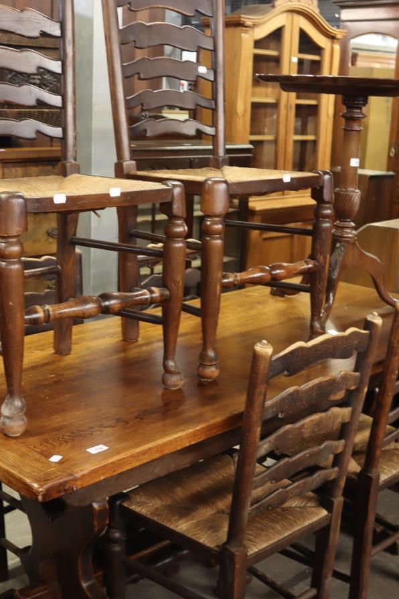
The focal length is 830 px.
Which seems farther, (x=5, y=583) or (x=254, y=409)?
(x=5, y=583)

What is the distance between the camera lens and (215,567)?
7.94 feet

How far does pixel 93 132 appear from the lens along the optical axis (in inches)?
114

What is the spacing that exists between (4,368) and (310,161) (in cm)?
368

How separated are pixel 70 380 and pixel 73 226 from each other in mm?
381

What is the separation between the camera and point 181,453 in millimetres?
1762

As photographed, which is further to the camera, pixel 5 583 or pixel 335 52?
pixel 335 52

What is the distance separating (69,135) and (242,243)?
2.38 metres

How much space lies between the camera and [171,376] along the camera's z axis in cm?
193

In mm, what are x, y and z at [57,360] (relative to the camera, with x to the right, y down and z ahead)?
(-365, 157, 2116)

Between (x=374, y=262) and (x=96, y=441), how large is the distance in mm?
1281

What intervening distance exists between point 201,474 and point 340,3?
4864 millimetres

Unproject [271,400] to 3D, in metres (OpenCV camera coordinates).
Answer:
(0.14, 0.19, 1.60)

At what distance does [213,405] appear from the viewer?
1.86 metres

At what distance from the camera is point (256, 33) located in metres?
4.47

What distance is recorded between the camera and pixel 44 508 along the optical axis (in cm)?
189

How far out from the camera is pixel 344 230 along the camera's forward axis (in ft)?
8.49

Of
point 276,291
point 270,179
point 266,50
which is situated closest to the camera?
point 270,179

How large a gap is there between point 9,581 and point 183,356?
0.83m

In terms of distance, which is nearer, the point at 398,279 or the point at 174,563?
the point at 174,563

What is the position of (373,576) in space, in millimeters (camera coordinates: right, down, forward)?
(515, 819, 2448)

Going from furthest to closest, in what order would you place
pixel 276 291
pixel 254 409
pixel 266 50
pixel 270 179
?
pixel 266 50 > pixel 276 291 > pixel 270 179 > pixel 254 409

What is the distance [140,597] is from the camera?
7.52 ft
